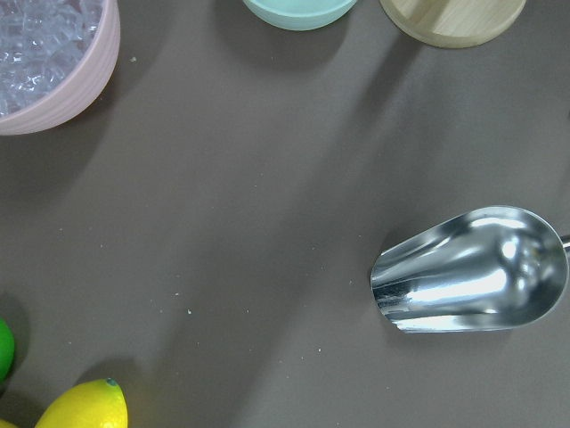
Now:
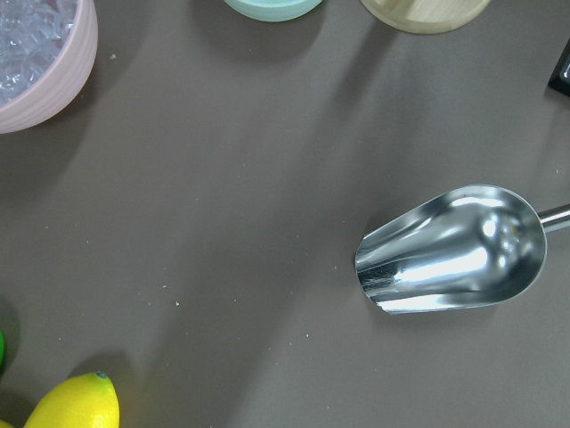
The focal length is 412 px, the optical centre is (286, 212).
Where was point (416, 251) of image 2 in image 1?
[433, 270]
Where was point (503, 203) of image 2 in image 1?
[525, 225]
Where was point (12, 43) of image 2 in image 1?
[34, 43]
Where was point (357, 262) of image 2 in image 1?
[373, 278]
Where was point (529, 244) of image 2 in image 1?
[550, 268]
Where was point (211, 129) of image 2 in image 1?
[230, 137]
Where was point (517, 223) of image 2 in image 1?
[539, 246]
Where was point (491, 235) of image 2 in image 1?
[510, 257]
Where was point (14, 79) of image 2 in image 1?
[34, 80]
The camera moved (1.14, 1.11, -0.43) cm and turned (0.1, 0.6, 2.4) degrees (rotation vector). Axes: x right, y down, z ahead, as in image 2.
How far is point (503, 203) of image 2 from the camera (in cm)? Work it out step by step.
Same point in image 1: (525, 225)
Lens distortion: small
Without the rotation = (525, 225) rotated by (-0.1, -0.6, -2.4) degrees = (520, 216)
Parallax in x = 520 - 503 = 17 px
Pixels from centre = 520 - 286 = 234 px
Depth = (focal length * move right - pixels from centre * move ahead) / parallax = (412 * 1.14 - 234 * (-0.43)) / 17 = (469.68 - (-100.62)) / 17 = 570.3 / 17 = 33.5 cm
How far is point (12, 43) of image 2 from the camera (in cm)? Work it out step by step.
Same point in image 1: (34, 43)
Lens distortion: small
Without the rotation = (34, 43) rotated by (-0.1, -0.6, -2.4) degrees = (21, 54)
Parallax in y = 54 - 43 = 11 px
Pixels from centre = 54 - 212 = -158 px
Depth = (focal length * move down - pixels from centre * move ahead) / parallax = (412 * 1.11 - (-158) * (-0.43)) / 11 = (457.32 - 67.94) / 11 = 389.38 / 11 = 35.4 cm
